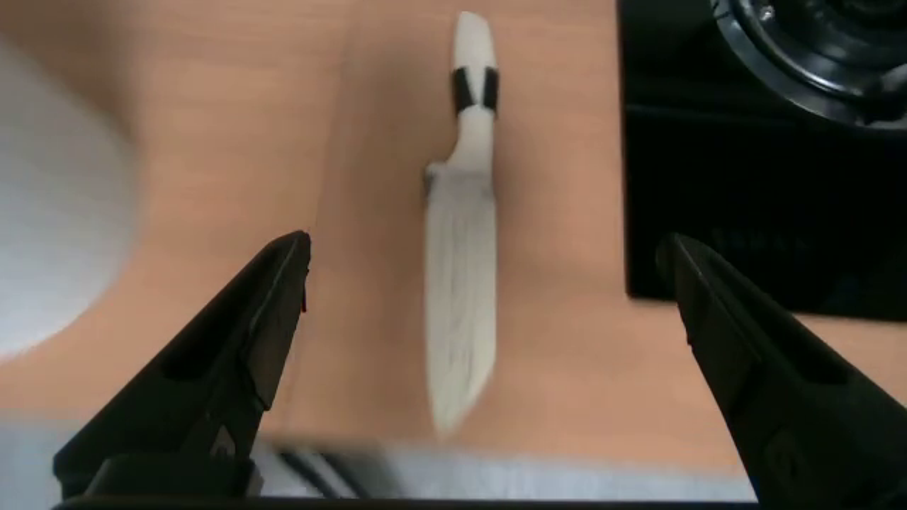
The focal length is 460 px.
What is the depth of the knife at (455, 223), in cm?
30.9
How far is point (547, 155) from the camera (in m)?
0.34
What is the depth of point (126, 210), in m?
0.30
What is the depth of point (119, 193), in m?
0.30
